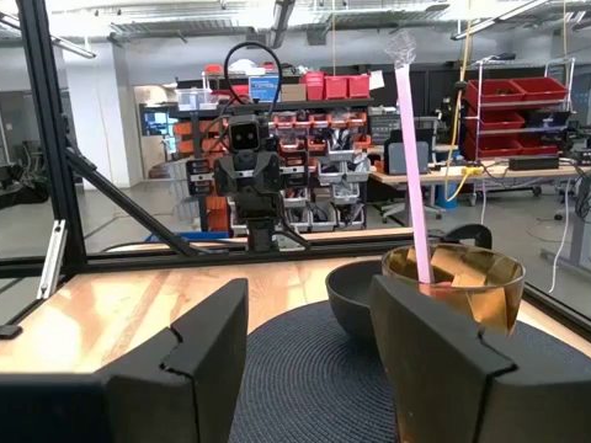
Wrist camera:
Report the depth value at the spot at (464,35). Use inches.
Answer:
202.7
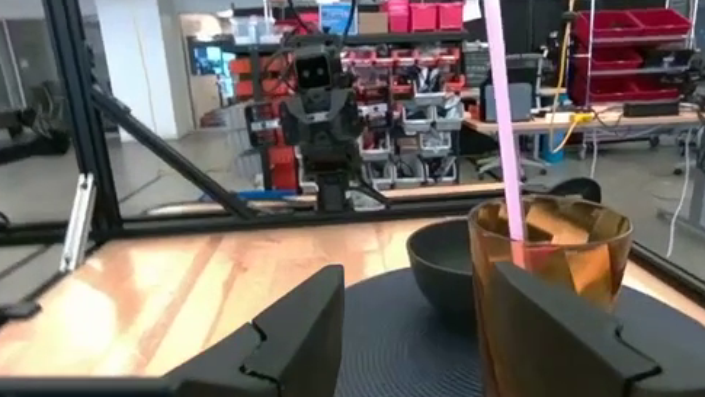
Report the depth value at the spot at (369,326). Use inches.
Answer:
18.0
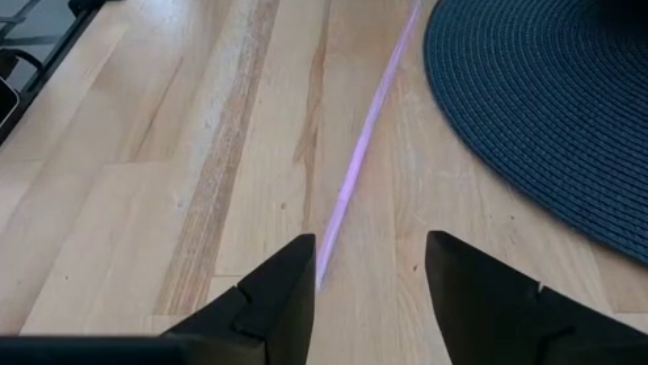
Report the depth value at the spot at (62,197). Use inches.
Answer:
10.5
